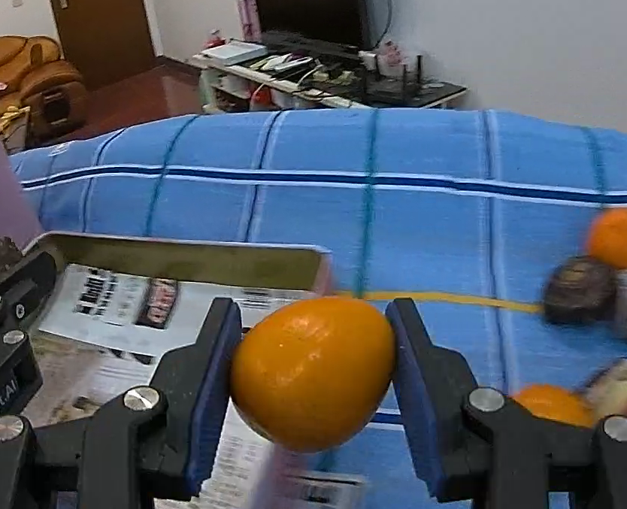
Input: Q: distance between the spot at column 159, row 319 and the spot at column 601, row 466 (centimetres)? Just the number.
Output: 25.0
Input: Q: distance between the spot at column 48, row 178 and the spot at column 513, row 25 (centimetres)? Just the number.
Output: 132.1
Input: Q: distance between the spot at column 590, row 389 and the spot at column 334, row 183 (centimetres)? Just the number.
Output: 20.3
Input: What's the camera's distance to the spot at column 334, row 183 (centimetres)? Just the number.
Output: 30.4
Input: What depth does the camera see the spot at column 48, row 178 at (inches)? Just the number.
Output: 15.4
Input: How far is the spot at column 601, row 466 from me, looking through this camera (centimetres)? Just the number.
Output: 6.1
